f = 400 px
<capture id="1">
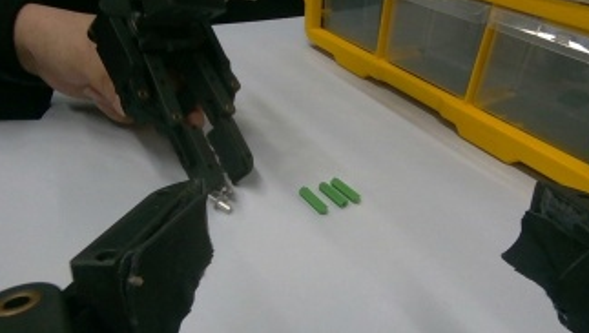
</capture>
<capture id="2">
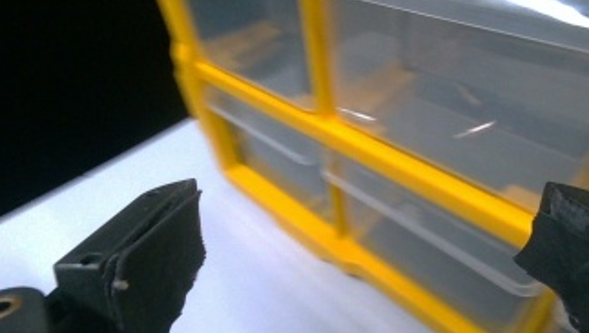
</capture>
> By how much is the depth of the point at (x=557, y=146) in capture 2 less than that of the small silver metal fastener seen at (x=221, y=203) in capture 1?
137 mm
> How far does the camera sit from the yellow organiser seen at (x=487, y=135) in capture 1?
around 309 mm
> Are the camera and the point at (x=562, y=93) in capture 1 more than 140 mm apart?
yes
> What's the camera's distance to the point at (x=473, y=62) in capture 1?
around 320 mm
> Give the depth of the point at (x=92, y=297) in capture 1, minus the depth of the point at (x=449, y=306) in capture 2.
-143 mm
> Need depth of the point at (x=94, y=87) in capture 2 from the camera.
around 463 mm
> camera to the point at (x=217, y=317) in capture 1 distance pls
around 190 mm
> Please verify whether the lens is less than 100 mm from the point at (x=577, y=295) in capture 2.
yes
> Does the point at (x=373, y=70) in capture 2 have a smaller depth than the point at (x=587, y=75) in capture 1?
yes
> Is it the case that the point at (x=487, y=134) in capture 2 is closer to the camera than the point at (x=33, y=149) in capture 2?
yes
